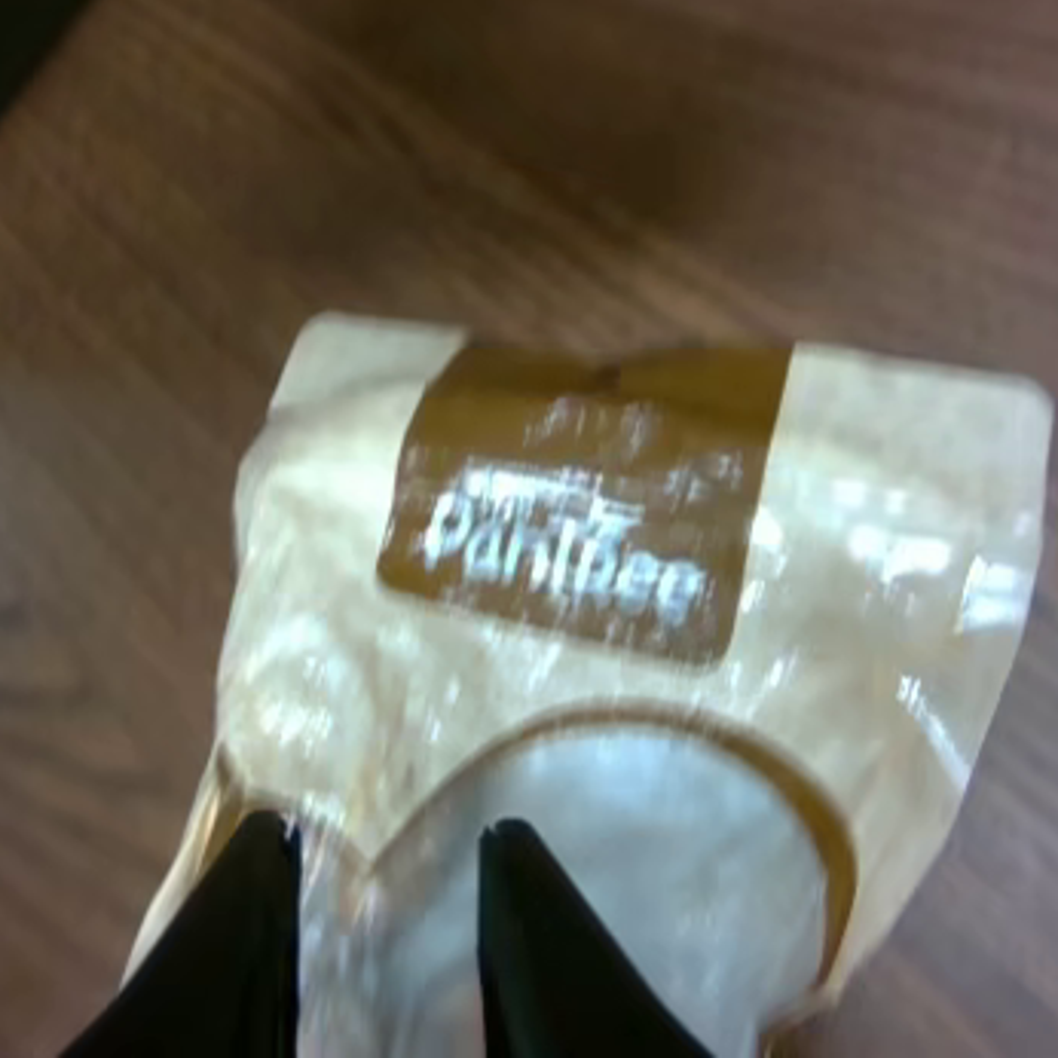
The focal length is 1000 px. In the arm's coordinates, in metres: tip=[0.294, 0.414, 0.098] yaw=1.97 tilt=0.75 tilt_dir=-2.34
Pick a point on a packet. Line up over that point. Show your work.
Packet: at (631, 597)
Where the gripper would land: (586, 816)
Offset right in the picture ~ 0.010 m
Offset up in the picture ~ 0.038 m
Picture right, in the arm's axes = (cos(yaw), sin(yaw)) = (cos(1.97), sin(1.97)) = (-0.389, 0.921)
Picture up, in the arm's axes = (-sin(yaw), cos(yaw)) = (-0.921, -0.389)
Move = offset right * picture right + offset up * picture up = 0.010 * (-0.389, 0.921) + 0.038 * (-0.921, -0.389) = (-0.039, -0.006) m
Target = tip + move = (0.294, 0.414) + (-0.039, -0.006) = (0.255, 0.408) m
Distance to move = sqrt((-0.039)**2 + (-0.006)**2) = 0.039 m
Lined up to begin with (within 0.02 m)? 0.039 >= 0.02, so no
